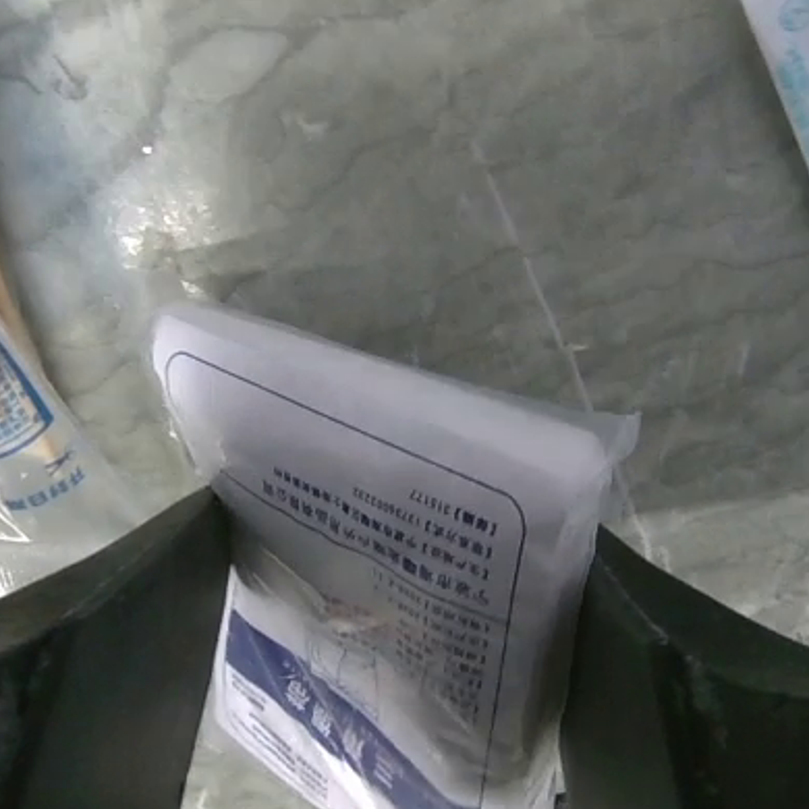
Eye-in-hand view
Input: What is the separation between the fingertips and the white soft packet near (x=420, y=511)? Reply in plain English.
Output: The distance from the fingertips to the white soft packet near (x=420, y=511) is 1.7 inches.
